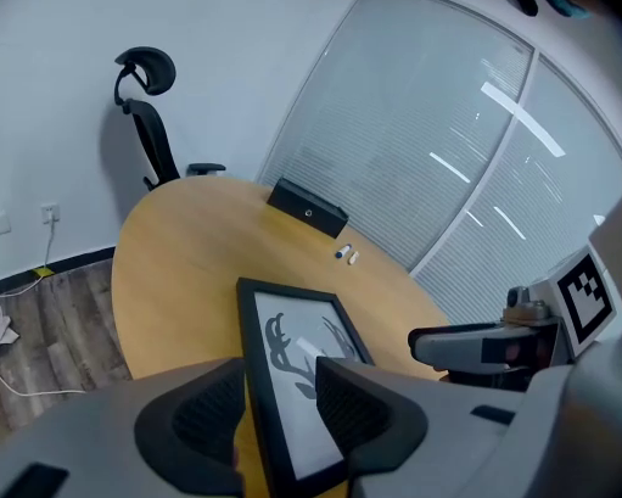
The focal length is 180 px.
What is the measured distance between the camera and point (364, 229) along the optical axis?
107.1 centimetres

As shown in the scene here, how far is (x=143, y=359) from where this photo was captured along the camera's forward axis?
0.09m

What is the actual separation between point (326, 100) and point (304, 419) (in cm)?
136.6

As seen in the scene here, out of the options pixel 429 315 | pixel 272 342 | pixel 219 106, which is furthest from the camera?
pixel 219 106

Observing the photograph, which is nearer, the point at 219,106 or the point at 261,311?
the point at 261,311

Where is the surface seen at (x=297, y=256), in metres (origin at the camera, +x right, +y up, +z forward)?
(-0.026, -0.014, 0.363)

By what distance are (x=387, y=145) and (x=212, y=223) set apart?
1.01 metres

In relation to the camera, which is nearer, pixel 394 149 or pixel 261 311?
pixel 261 311

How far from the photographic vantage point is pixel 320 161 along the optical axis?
108.5 cm

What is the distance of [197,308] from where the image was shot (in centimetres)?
15.4

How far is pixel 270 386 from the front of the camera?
121 mm

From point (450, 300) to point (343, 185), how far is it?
0.91m

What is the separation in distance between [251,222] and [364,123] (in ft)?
3.17

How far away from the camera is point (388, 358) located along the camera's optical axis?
0.25m

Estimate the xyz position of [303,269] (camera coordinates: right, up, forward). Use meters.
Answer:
(-0.013, -0.037, 0.332)

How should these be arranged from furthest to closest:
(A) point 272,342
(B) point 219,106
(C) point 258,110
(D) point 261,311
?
(C) point 258,110
(B) point 219,106
(D) point 261,311
(A) point 272,342

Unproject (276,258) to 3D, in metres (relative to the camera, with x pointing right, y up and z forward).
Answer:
(-0.059, -0.017, 0.314)

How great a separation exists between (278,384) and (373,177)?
1.08 metres

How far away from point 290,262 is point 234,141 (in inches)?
48.43

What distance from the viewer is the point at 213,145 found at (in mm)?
1043

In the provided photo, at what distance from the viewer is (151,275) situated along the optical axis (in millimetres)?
151

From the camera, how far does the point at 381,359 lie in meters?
0.24

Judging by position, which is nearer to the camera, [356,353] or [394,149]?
[356,353]
